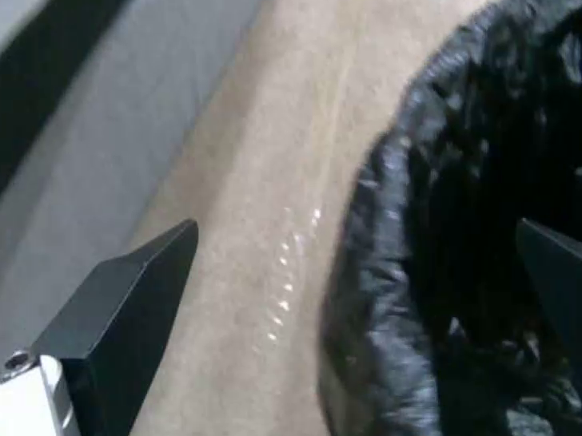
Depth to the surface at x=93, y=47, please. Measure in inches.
It's 13.2 inches away.
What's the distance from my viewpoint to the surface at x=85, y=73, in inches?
Roughly 13.1 inches.
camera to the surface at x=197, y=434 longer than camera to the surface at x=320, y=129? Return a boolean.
false
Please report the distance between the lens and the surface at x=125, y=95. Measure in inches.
The surface at x=125, y=95 sits about 15.7 inches away.
